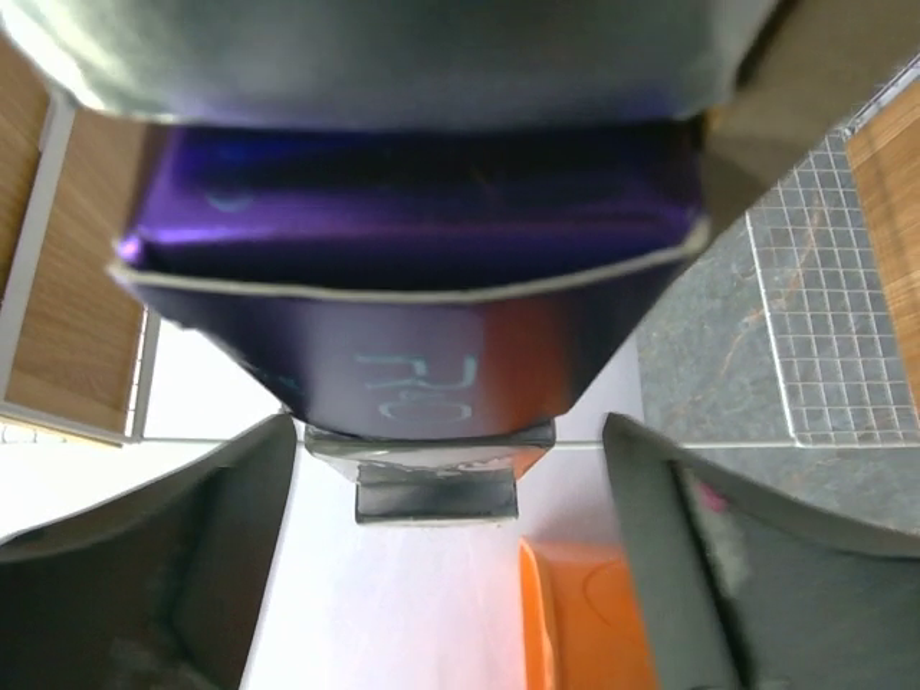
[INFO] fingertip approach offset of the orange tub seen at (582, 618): 1.9 inches
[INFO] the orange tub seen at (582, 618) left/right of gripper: Right
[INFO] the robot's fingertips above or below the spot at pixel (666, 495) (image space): Above
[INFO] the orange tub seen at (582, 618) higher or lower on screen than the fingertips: Lower
